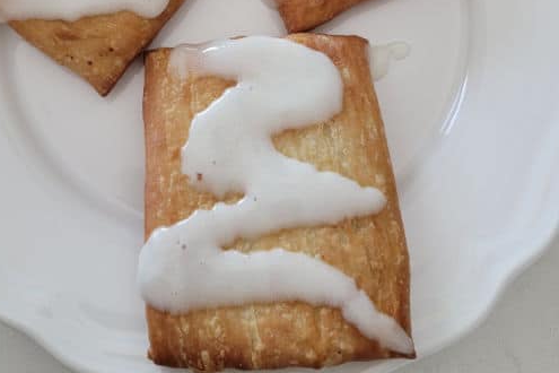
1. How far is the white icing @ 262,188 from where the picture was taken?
about 16.8 inches
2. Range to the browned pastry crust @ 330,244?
about 16.7 inches
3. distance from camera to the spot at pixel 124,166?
about 17.8 inches
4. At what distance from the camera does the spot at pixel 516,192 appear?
about 17.5 inches
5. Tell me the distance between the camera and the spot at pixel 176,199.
about 16.9 inches
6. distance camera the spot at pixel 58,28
about 17.8 inches
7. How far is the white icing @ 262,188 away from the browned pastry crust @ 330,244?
about 1.1 inches
